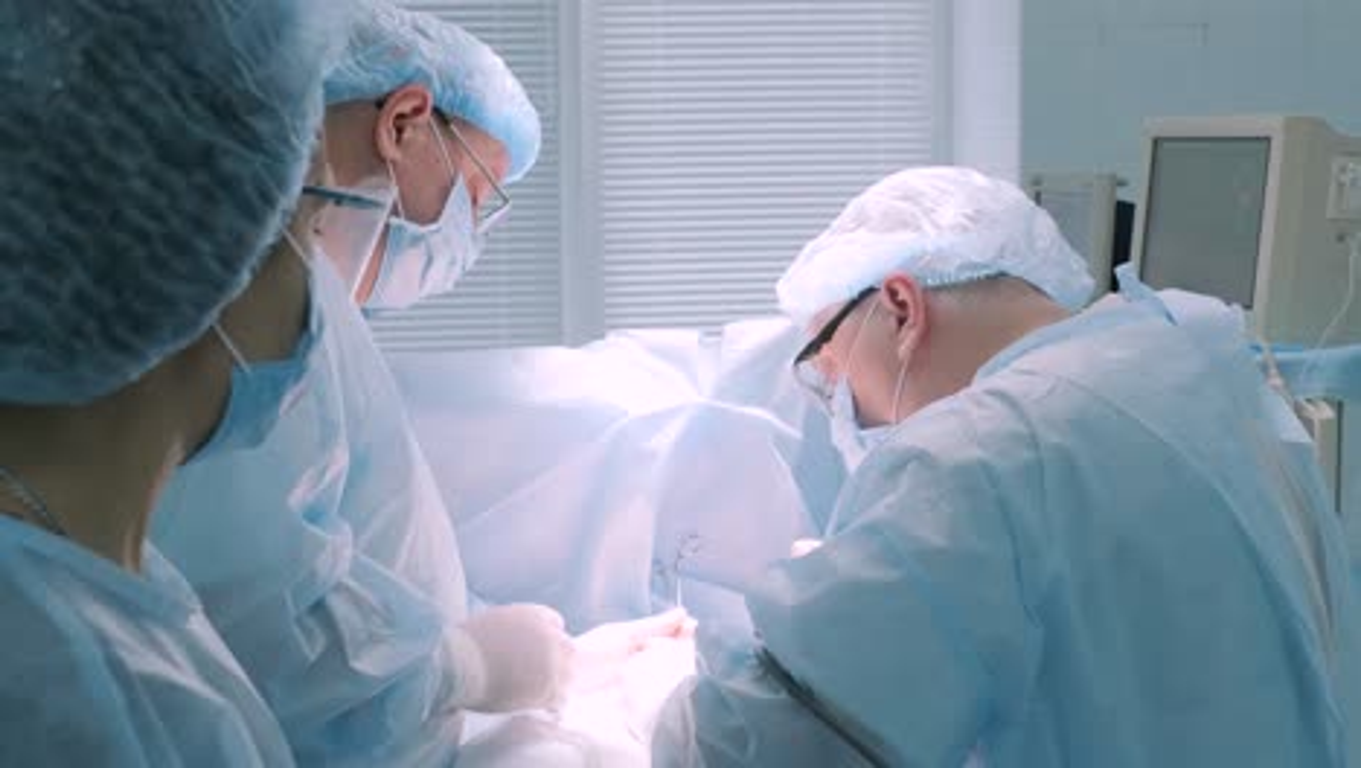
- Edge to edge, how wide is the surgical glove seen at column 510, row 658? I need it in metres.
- 0.11 m
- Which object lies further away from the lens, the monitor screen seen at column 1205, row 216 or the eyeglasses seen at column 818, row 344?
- the monitor screen
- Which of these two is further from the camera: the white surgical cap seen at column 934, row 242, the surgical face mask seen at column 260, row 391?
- the white surgical cap
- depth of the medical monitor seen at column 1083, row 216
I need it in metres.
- 2.80 m
